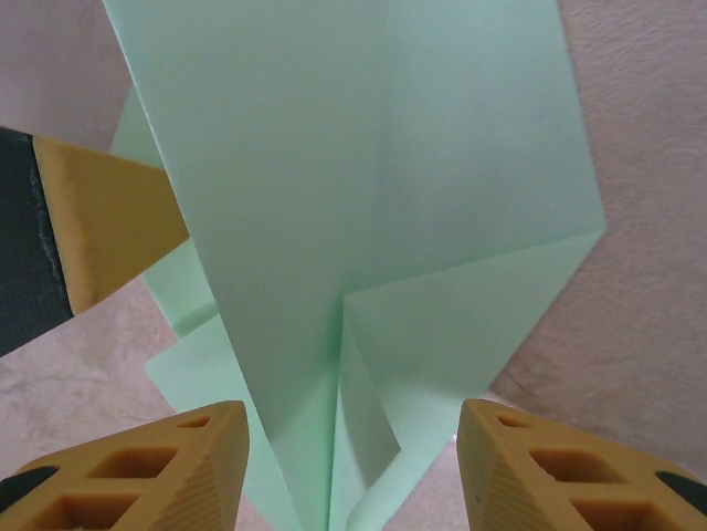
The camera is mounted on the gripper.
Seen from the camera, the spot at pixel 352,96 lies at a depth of 0.10 meters.
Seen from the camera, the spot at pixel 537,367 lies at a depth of 0.10 meters.
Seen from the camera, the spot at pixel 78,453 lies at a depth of 0.07 meters.
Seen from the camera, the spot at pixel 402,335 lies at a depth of 0.11 meters.
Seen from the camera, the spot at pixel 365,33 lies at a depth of 0.10 meters.
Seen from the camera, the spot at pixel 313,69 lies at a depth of 0.10 meters.
